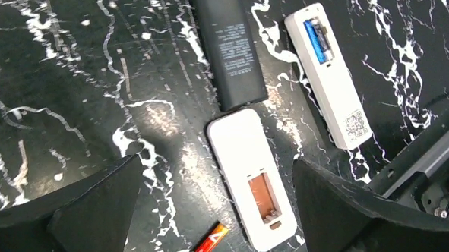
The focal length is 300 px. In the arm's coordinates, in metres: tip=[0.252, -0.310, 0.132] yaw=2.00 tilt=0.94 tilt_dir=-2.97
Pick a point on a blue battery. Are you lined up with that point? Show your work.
Blue battery: at (316, 42)
Where the gripper would land if it went straight down: (171, 149)
Error right in the picture ≈ 0.138 m
Error up in the picture ≈ 0.104 m
Picture right, in the arm's axes = (cos(yaw), sin(yaw)) = (cos(2.00), sin(2.00)) = (-0.416, 0.909)
Picture up, in the arm's axes = (-sin(yaw), cos(yaw)) = (-0.909, -0.416)
Move = error right × picture right + error up × picture up = 0.138 × (-0.416, 0.909) + 0.104 × (-0.909, -0.416) = (-0.152, 0.082) m
New position = tip + move = (0.252, -0.310) + (-0.152, 0.082) = (0.100, -0.228) m
Length of the move = √((-0.152)² + 0.082²) = 0.173 m
Lined up (within 0.02 m)? 0.173 ≥ 0.02, so no
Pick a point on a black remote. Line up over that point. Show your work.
Black remote: at (230, 39)
Where the gripper would land if it went straight down: (171, 149)
Error right in the picture ≈ 0.047 m
Error up in the picture ≈ 0.098 m
Picture right, in the arm's axes = (cos(yaw), sin(yaw)) = (cos(2.00), sin(2.00)) = (-0.416, 0.909)
Picture up, in the arm's axes = (-sin(yaw), cos(yaw)) = (-0.909, -0.416)
Move = error right × picture right + error up × picture up = 0.047 × (-0.416, 0.909) + 0.098 × (-0.909, -0.416) = (-0.109, 0.002) m
New position = tip + move = (0.252, -0.310) + (-0.109, 0.002) = (0.143, -0.308) m
Length of the move = √((-0.109)² + 0.002²) = 0.109 m
Lined up already (within 0.02 m)? 0.109 ≥ 0.02, so no
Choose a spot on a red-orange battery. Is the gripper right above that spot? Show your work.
Red-orange battery: at (208, 243)
Where the gripper would land if it went straight down: (171, 149)
Error right in the picture ≈ 0.034 m
Error up in the picture ≈ -0.086 m
Picture right, in the arm's axes = (cos(yaw), sin(yaw)) = (cos(2.00), sin(2.00)) = (-0.416, 0.909)
Picture up, in the arm's axes = (-sin(yaw), cos(yaw)) = (-0.909, -0.416)
Move = error right × picture right + error up × picture up = 0.034 × (-0.416, 0.909) + (-0.086) × (-0.909, -0.416) = (0.064, 0.067) m
New position = tip + move = (0.252, -0.310) + (0.064, 0.067) = (0.316, -0.243) m
Length of the move = √(0.064² + 0.067²) = 0.093 m
Lined up (within 0.02 m)? 0.093 ≥ 0.02, so no
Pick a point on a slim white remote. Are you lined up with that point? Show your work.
Slim white remote: at (328, 72)
Where the gripper would land if it went straight down: (171, 149)
Error right in the picture ≈ 0.150 m
Error up in the picture ≈ 0.075 m
Picture right, in the arm's axes = (cos(yaw), sin(yaw)) = (cos(2.00), sin(2.00)) = (-0.416, 0.909)
Picture up, in the arm's axes = (-sin(yaw), cos(yaw)) = (-0.909, -0.416)
Move = error right × picture right + error up × picture up = 0.150 × (-0.416, 0.909) + 0.075 × (-0.909, -0.416) = (-0.131, 0.105) m
New position = tip + move = (0.252, -0.310) + (-0.131, 0.105) = (0.121, -0.205) m
Length of the move = √((-0.131)² + 0.105²) = 0.168 m
Lined up (within 0.02 m)? 0.168 ≥ 0.02, so no
